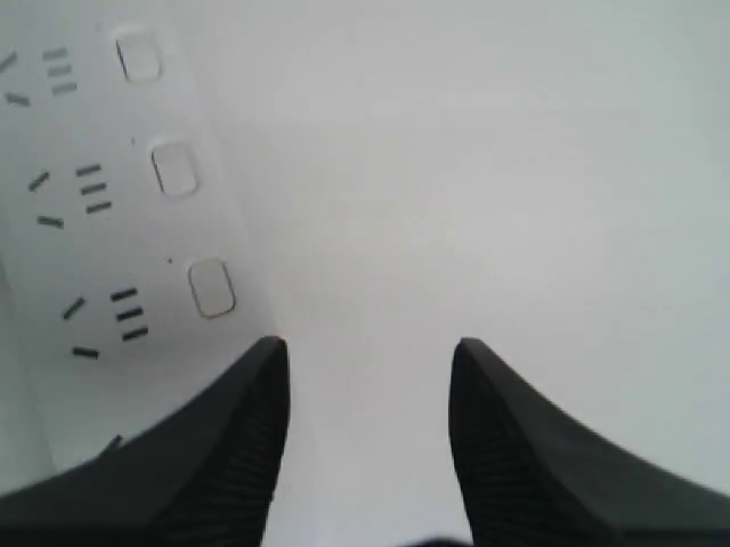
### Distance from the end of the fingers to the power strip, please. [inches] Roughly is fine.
4 in.

